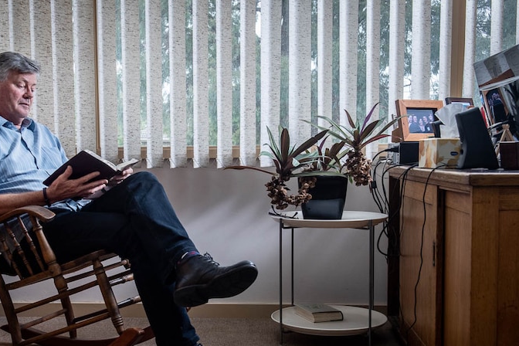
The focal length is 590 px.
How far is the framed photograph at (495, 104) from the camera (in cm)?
185.5
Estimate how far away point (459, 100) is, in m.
2.359
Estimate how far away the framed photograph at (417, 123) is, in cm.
241.8
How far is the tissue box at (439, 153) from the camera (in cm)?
178.4
